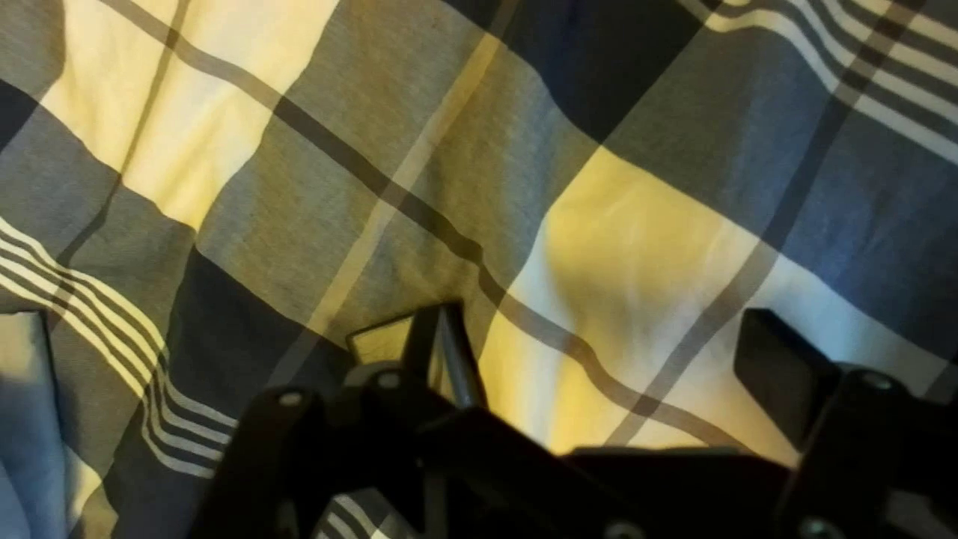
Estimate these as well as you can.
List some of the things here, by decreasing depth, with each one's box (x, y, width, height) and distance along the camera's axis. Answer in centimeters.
1. light blue cloth: [0, 313, 66, 226]; 29.8 cm
2. plaid bedsheet: [0, 0, 958, 538]; 27.1 cm

